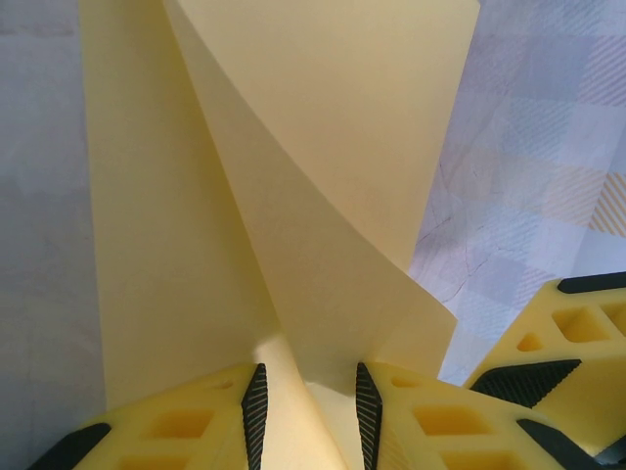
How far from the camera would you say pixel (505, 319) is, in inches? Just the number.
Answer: 11.7
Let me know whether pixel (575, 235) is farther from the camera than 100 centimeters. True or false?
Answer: false
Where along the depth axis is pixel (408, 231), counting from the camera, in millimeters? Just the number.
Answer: 128
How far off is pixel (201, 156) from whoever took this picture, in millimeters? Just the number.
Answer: 63
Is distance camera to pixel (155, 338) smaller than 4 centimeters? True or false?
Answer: false
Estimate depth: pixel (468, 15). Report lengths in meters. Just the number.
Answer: 0.113
